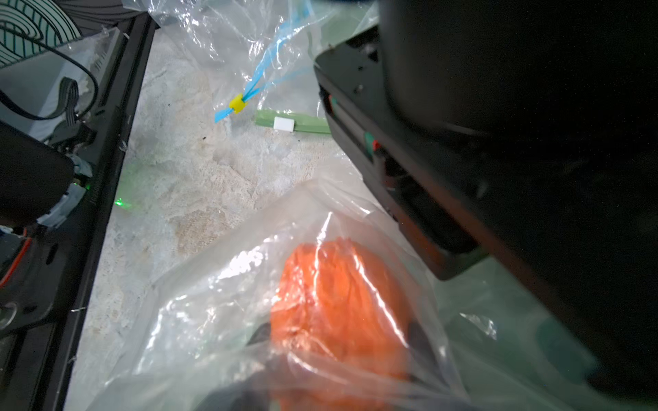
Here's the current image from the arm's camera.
What's nearer the camera in this picture, the surface at 77,76 or the surface at 133,312?
The surface at 133,312.
If I'm looking through this camera, how far away is the surface at 447,396?
Roughly 0.062 m.
Depth reading at the surface at 515,366?
Roughly 0.105 m.
Tell me whether the surface at 97,163 is closer to the camera than the surface at 531,364. (yes/no)
No.
Between the surface at 515,366 and the surface at 531,364, what's the distance?
Roughly 0.007 m.
How far away does the surface at 196,394 sit from the point where this was shot?
Roughly 0.122 m.
